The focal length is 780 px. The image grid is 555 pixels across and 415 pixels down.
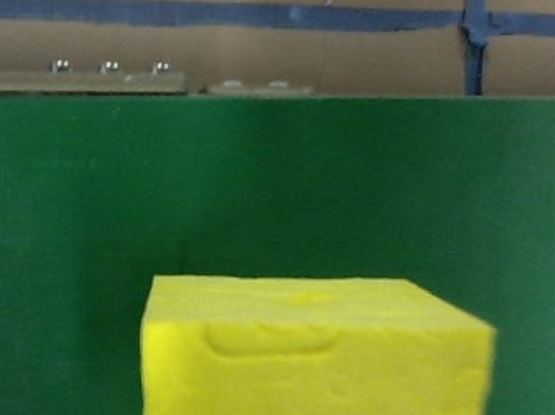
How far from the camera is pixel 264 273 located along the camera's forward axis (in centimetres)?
22.7

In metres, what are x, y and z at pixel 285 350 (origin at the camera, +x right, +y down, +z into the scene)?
(0.001, 0.026, 0.144)

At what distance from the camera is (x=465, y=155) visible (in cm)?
24.3

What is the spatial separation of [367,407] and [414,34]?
0.653 feet

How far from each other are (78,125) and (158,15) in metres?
0.09

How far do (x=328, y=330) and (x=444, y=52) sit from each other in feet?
0.65

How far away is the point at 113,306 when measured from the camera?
0.21m

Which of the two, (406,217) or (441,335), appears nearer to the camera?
(441,335)

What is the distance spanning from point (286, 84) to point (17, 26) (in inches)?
3.96

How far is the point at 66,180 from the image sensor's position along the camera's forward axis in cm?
21.1

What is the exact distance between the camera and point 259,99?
22.5cm

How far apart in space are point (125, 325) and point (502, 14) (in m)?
0.20

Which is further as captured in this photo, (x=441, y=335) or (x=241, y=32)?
(x=241, y=32)

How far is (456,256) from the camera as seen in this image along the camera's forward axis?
242mm

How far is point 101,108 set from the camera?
0.21m

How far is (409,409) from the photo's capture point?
14.7cm

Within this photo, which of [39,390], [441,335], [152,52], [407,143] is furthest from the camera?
[152,52]

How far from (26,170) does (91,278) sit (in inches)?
1.35

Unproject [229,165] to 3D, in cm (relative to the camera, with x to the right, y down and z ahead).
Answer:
(-1.4, -1.2, 22.3)

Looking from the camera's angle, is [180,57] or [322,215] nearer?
[322,215]

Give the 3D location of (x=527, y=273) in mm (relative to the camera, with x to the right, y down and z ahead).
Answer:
(78, 21, 248)

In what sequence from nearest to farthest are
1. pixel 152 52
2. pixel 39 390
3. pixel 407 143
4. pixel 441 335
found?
pixel 441 335, pixel 39 390, pixel 407 143, pixel 152 52

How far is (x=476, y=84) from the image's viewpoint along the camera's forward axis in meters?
0.32
